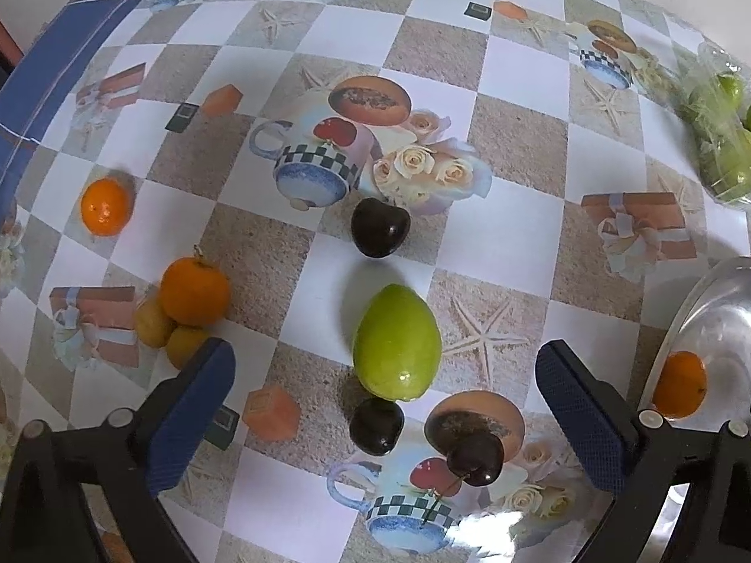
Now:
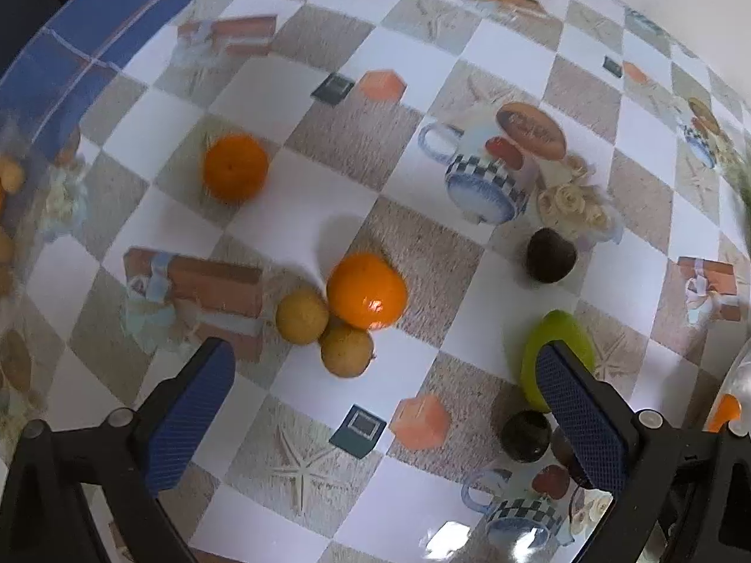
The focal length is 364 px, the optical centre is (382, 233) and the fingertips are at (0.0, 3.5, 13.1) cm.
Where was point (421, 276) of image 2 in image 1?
[253, 271]
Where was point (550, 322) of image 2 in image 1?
[384, 298]
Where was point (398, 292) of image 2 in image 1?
[217, 289]
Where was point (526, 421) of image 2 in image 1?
[371, 409]
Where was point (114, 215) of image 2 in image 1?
[41, 265]
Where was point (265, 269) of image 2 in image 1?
[136, 286]
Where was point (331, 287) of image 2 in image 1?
[161, 293]
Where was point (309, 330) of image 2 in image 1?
[152, 333]
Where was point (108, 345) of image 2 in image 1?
[48, 370]
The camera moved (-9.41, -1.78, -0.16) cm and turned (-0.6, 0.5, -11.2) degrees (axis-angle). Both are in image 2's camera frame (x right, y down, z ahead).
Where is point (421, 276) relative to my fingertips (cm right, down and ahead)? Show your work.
Same point in image 1: (253, 271)
Lens distortion: small
Without the rotation = (253, 271) rotated by (0.6, -0.5, 11.2) degrees = (245, 241)
Disparity in x = 245 - 421 = -176 px
Pixels from centre = 245 - 382 = -137 px
Depth = (focal length * move right - pixels from centre * move ahead) / disparity = (364 * (-9.41) - (-137) * (-0.16)) / (-176) = (-3425.24 - 21.92) / (-176) = -3447.16 / (-176) = 19.6 cm
Right of the camera = (x - centre x) * depth / focal length = (421 - 382) * 19.6 / 364 = 2.1 cm
Down from the camera = (y - centre y) * depth / focal length = (276 - 233) * 19.6 / 364 = 2.3 cm
Offset = (right, down, depth) - fingertips = (2.1, 2.3, 19.6) - (0.0, 3.5, 13.1) = (2.1, -1.2, 6.5) cm
Between the fingers? no
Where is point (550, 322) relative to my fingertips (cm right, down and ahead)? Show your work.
Same point in image 1: (384, 298)
Lens distortion: too large to triangulate
Depth by eye ≈ 16.4 cm
Right of the camera ≈ 8.4 cm
Down from the camera ≈ 4.4 cm
Offset = (right, down, depth) - fingertips = (8.4, 4.4, 16.4) - (0.0, 3.5, 13.1) = (8.4, 0.9, 3.3) cm
Between the fingers? no
